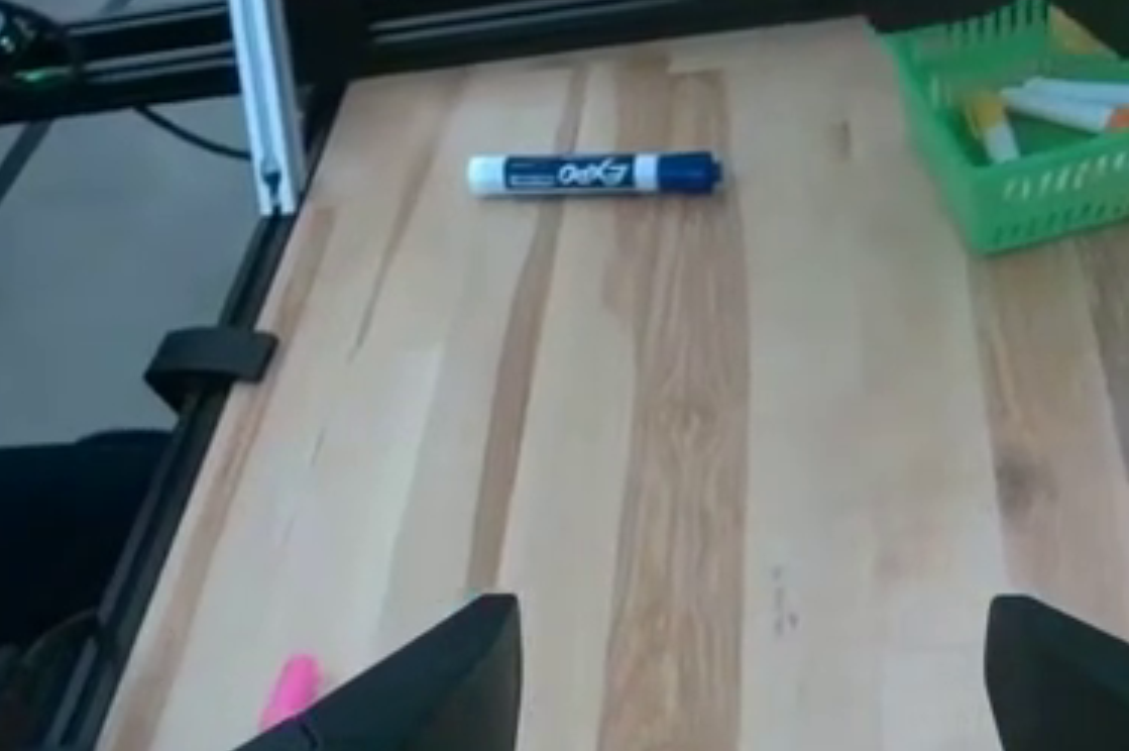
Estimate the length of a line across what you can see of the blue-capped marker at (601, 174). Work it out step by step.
Actual size: about 12.2 cm
Edge pixels: (467, 177), (721, 172)
Apparent size = sqrt((721 - 467)^2 + (177 - 172)^2) = 254 px
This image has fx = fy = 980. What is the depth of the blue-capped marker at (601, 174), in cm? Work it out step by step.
Distance = focal length * actual size / apparent size = 980 * 12.2 / 254 = 47.1 cm
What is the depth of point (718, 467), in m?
0.365
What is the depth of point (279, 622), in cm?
36.1
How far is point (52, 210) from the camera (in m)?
1.861
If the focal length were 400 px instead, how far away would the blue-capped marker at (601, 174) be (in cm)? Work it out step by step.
Distance = focal length * actual size / apparent size = 400 * 12.2 / 254 = 19.2 cm
